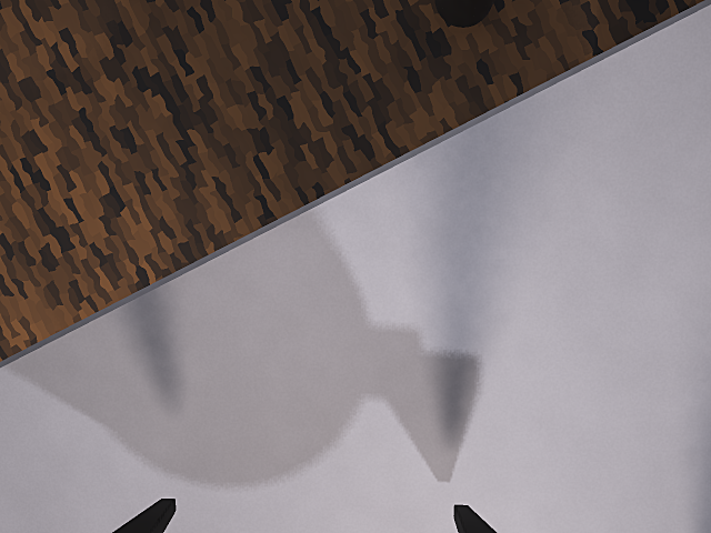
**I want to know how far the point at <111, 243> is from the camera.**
Approx. 78.4 cm

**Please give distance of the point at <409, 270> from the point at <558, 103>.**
Approx. 6.3 cm

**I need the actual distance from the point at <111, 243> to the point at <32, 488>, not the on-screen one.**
Approx. 71.1 cm

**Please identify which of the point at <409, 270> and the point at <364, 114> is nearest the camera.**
The point at <409, 270>

